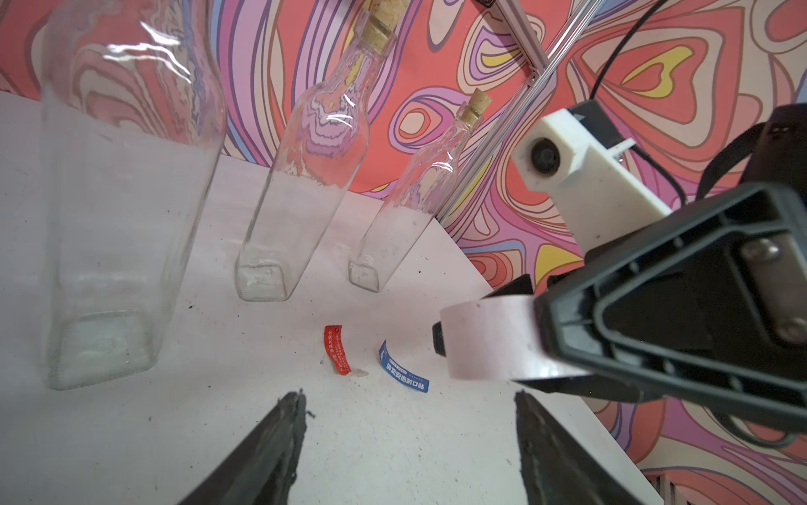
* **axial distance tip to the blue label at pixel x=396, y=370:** 0.172m
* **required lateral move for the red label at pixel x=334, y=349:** left
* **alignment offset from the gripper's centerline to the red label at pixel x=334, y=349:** left 0.076m; down 0.142m
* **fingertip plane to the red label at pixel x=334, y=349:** 0.163m
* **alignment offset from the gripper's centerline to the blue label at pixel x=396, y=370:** left 0.010m; down 0.182m
